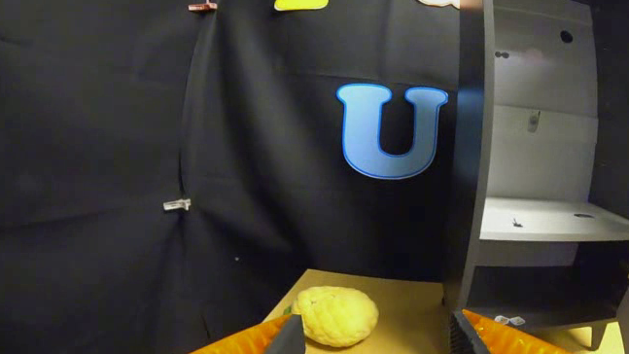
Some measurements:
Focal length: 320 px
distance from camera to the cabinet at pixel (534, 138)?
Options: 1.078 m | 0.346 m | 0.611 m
0.611 m
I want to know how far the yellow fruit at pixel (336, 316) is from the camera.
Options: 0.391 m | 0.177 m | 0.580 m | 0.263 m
0.580 m
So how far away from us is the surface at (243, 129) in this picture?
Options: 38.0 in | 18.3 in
38.0 in
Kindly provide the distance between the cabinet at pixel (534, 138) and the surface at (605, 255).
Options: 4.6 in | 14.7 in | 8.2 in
14.7 in
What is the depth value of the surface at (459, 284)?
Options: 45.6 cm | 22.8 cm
45.6 cm
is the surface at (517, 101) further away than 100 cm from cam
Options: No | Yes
No
